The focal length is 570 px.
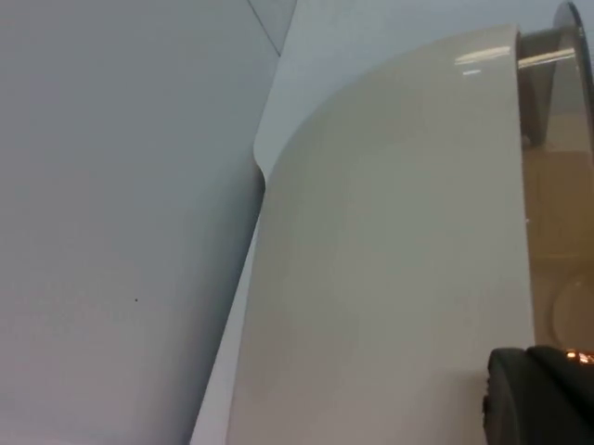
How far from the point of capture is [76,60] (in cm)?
34.9

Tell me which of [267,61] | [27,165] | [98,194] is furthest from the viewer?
[267,61]

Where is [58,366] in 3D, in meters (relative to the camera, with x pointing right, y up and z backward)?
(-0.153, -0.085, -0.364)

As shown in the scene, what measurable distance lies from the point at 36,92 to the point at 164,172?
0.427 ft

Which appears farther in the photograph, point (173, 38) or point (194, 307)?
point (194, 307)

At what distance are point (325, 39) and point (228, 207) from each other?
0.192 metres

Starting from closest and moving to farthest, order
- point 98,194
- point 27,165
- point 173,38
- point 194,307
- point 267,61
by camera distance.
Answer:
point 27,165 < point 98,194 < point 173,38 < point 194,307 < point 267,61

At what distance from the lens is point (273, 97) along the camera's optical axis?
0.555 metres

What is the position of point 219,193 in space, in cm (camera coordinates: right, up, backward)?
(-7.5, 3.6, -52.2)

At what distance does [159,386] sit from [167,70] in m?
0.250

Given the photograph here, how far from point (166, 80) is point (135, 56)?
0.125ft

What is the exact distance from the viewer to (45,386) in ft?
1.165

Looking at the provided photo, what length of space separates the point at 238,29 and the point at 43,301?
0.997ft

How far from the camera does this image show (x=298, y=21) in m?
0.588

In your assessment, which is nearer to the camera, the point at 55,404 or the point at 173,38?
the point at 55,404

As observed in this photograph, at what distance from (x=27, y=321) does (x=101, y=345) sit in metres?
0.070

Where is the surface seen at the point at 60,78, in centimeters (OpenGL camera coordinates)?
(-14.2, 9.1, -33.9)

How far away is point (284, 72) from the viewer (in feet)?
1.849

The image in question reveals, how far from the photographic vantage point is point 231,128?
0.529 metres

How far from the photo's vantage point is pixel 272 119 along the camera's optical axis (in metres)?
0.543

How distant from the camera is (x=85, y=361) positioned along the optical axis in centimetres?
38.6

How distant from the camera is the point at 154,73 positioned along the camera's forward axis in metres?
0.418
